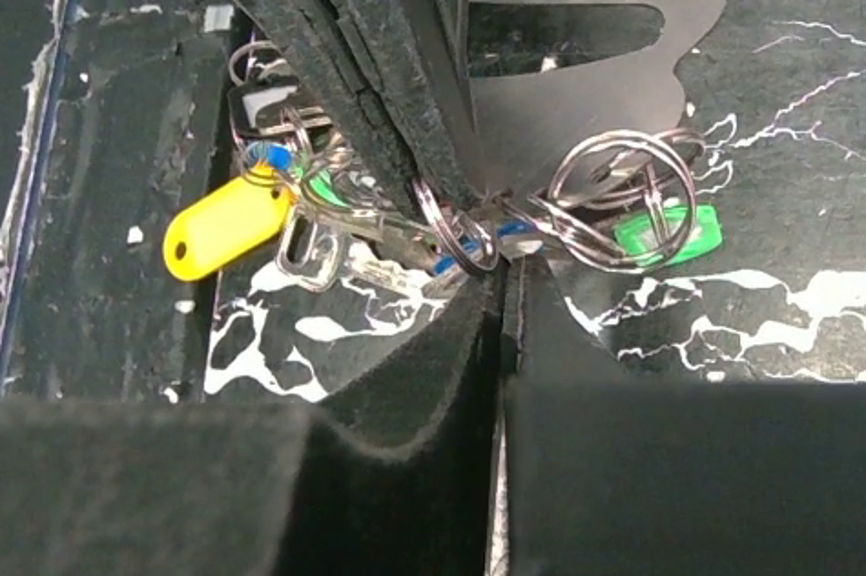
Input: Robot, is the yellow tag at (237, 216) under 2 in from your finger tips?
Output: No
